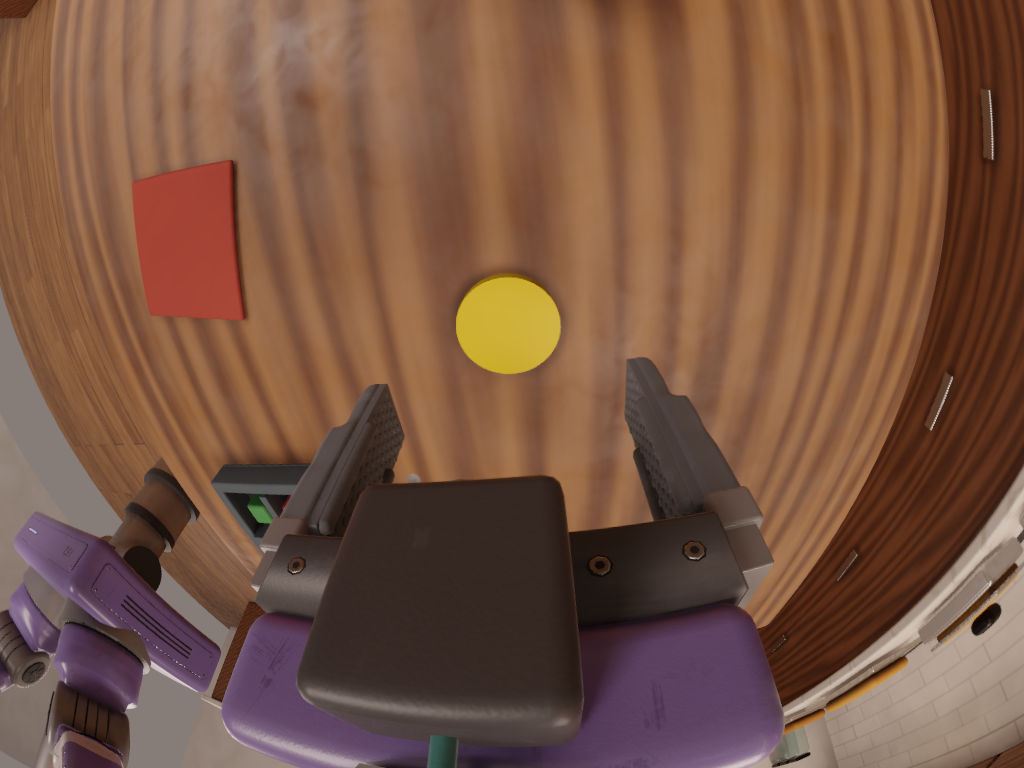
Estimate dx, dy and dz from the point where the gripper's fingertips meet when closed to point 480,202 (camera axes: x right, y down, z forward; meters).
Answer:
(-0.015, -0.104, 0.037)

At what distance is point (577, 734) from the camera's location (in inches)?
1.39

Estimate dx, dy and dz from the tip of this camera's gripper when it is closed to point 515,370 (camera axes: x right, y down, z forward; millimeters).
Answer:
(4, -15, 79)

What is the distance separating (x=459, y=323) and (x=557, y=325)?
56 mm

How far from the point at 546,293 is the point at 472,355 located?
57 millimetres

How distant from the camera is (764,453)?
28.6cm

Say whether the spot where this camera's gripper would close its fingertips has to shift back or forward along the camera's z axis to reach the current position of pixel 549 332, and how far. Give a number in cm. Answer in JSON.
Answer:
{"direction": "forward", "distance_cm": 6.6}

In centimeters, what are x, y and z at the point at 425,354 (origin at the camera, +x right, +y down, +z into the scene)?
(-5.4, -1.9, 24.3)

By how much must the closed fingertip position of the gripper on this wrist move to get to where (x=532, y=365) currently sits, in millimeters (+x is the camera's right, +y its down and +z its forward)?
(14, -18, 78)

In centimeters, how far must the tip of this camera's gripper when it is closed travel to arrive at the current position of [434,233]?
10.9

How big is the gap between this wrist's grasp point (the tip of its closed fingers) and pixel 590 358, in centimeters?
10.1

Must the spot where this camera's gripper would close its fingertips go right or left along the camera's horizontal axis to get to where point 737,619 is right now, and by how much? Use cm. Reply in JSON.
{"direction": "right", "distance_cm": 3.8}

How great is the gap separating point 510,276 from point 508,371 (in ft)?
0.192

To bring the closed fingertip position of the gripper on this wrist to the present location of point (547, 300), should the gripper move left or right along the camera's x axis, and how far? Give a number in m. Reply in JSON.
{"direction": "right", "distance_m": 0.021}

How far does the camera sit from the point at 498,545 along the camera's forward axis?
0.148 ft

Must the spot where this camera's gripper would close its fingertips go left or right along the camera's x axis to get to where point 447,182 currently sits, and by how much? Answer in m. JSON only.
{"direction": "left", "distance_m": 0.033}

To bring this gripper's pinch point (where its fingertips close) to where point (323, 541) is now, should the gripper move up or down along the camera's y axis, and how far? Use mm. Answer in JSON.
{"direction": "down", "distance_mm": 27}

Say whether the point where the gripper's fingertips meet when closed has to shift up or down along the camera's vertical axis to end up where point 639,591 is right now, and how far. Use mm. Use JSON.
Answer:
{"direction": "down", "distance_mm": 28}

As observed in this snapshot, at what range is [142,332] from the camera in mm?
230

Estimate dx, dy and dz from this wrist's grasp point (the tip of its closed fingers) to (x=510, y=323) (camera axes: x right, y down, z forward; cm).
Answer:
(0.1, -4.1, 6.4)
